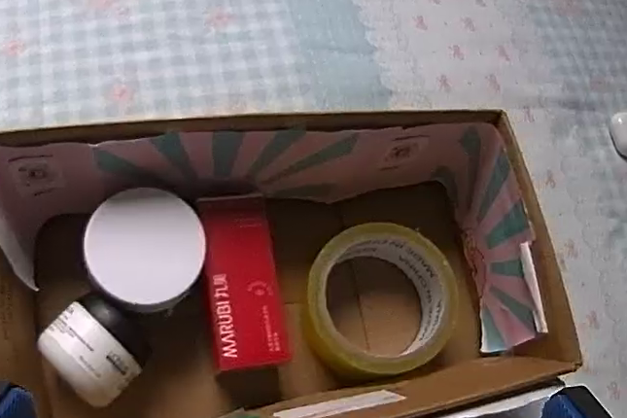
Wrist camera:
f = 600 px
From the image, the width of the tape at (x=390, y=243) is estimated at 0.099 m.
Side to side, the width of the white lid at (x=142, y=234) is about 0.072 m.
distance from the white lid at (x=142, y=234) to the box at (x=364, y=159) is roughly 0.148 m
